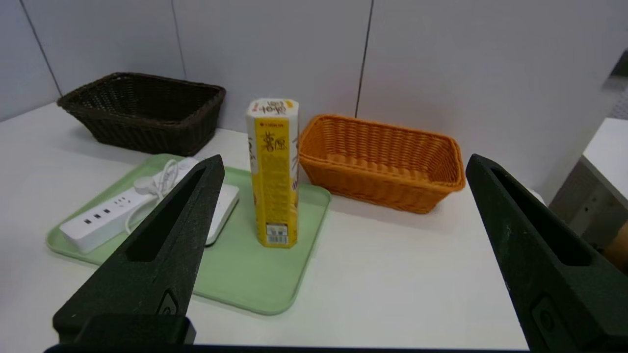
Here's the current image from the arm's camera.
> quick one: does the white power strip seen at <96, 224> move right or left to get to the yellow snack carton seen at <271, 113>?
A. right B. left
A
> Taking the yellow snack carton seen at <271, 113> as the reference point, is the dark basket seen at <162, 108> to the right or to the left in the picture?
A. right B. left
B
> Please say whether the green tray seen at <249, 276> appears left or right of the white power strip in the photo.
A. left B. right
B
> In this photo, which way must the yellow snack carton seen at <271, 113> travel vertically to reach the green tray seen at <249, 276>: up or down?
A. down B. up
A
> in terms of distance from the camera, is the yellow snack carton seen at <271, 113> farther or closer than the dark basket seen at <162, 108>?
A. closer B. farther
A
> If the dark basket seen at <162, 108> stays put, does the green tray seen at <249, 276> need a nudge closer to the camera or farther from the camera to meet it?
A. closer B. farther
B
